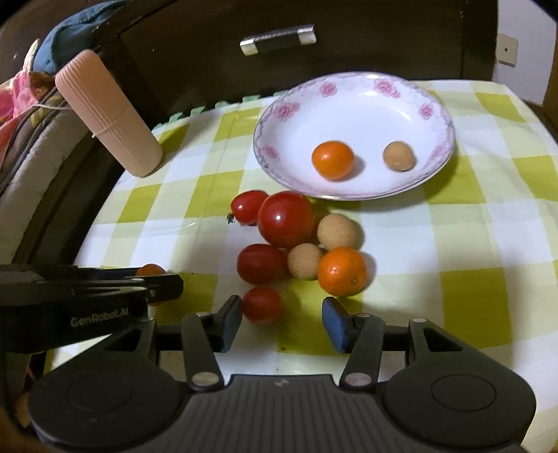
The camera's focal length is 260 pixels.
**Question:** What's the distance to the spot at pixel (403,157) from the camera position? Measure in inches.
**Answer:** 7.0 inches

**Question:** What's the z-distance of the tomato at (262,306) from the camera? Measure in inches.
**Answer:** 5.8 inches

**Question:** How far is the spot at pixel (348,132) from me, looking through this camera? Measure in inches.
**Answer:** 9.0 inches

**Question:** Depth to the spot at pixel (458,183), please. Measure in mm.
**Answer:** 177 millimeters

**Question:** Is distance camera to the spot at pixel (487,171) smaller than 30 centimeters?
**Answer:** yes

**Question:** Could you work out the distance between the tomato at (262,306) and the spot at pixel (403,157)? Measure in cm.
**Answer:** 14.9 centimeters

